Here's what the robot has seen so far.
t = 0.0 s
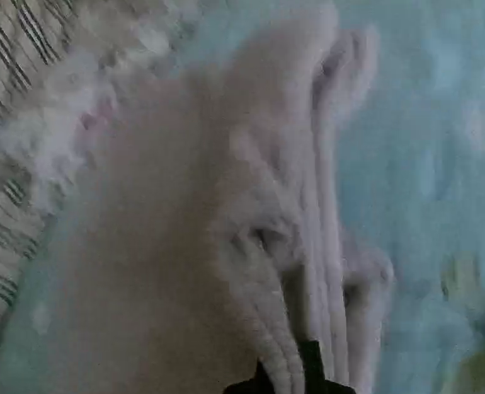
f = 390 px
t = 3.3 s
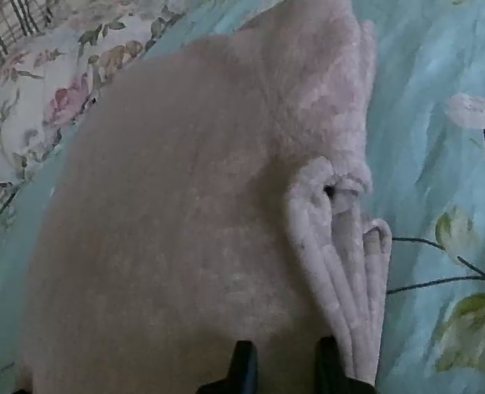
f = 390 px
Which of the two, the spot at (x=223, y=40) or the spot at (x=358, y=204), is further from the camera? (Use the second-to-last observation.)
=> spot at (x=223, y=40)
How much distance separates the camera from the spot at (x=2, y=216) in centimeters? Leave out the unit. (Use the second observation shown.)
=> 50.1
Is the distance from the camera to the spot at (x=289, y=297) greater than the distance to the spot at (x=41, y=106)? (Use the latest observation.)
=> no
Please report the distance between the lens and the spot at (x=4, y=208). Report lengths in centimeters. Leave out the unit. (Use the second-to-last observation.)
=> 56.4
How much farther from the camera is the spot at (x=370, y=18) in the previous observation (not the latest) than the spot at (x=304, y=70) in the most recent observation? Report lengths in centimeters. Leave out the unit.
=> 9.6
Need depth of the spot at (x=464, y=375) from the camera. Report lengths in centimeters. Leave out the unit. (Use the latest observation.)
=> 9.5
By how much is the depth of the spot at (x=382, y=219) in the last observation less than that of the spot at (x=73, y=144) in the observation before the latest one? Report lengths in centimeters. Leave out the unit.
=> 42.8
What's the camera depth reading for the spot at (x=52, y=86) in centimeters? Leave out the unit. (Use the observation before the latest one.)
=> 59.5
